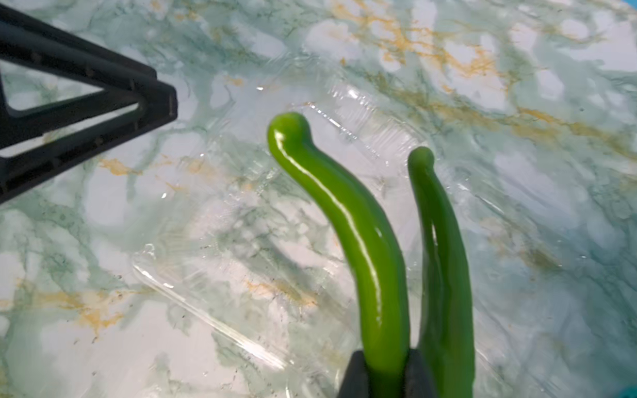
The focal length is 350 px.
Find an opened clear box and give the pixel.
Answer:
(235, 289)

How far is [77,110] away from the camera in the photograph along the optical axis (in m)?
0.194

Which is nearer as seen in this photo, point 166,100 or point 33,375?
point 166,100

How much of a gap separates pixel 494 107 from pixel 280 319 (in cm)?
25.6

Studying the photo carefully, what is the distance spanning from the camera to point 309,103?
0.321 meters

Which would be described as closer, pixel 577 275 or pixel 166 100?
pixel 166 100

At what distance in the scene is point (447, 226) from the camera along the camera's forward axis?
127 millimetres

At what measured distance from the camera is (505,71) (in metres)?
0.312

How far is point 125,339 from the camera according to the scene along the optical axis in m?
0.281

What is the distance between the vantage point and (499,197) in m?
0.280

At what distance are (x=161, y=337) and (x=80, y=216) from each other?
0.376ft

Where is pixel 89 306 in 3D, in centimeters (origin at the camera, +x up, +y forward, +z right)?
(-7.2, 29.0, -16.3)

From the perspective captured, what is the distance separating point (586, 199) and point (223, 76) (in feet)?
1.135

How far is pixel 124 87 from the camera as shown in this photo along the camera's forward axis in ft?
0.517

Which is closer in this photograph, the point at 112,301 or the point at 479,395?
the point at 479,395

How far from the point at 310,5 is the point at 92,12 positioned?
21.3 cm

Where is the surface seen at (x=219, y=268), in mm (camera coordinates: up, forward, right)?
(-49, 288, -73)

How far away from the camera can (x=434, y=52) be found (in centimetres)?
32.5
